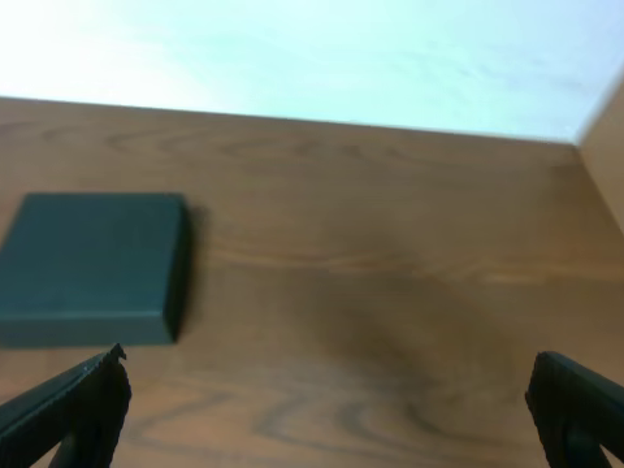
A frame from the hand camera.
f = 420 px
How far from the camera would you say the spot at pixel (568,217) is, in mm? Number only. 706
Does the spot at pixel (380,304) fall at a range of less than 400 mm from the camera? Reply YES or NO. NO.
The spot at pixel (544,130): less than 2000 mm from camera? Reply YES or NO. YES.
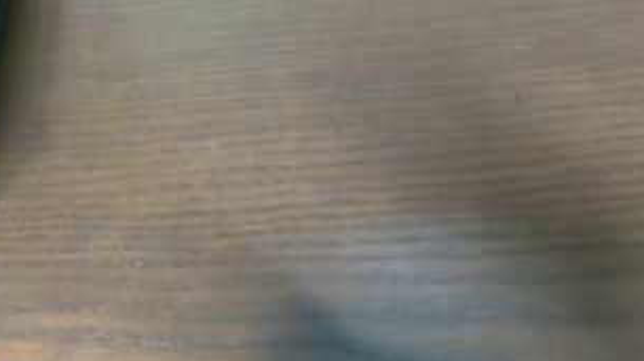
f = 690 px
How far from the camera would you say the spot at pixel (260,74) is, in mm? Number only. 262
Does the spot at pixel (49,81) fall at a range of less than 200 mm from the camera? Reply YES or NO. NO.
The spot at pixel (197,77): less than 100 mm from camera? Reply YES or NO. NO.
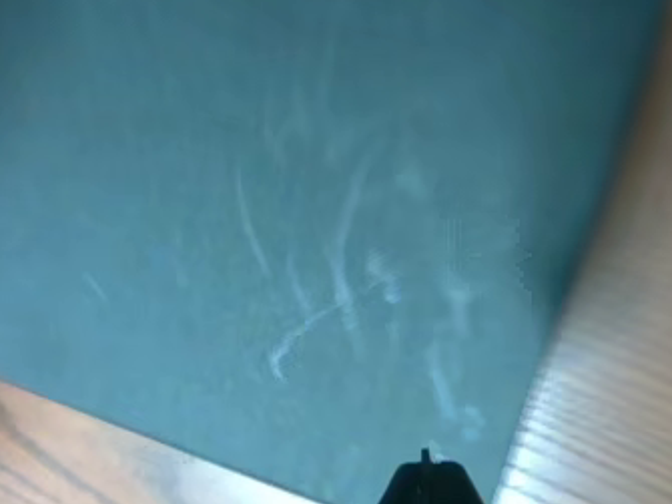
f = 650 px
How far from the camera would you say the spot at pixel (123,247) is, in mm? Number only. 245
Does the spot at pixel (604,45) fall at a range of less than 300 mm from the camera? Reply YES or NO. YES.
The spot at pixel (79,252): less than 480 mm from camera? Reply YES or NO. YES.
